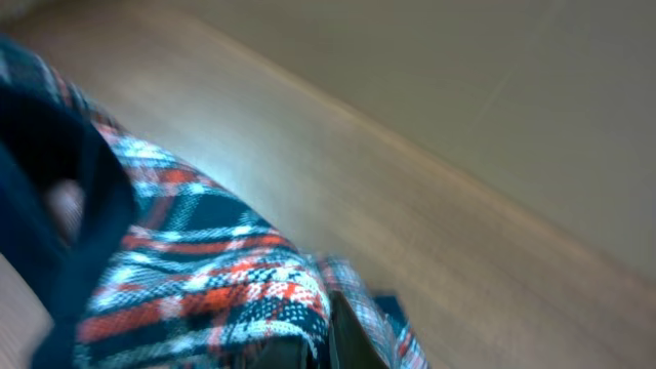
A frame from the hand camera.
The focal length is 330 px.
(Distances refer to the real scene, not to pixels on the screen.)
Distance, pixel <234, 71> to pixel <365, 281>? Reply in plain English.
That's roughly 0.412 metres.
I need to know which of pixel <162, 87> and pixel <591, 308> is farther from the camera. Reply in plain English.
Pixel <162, 87> is the more distant one.
Which sits closer to the camera, pixel <275, 170> or pixel <182, 76>, in this frame? Reply in plain English.
Pixel <275, 170> is closer.
Checking: how far is pixel <365, 281> from my camera right now? Reply in plain English.
Somewhere near 0.399 metres.
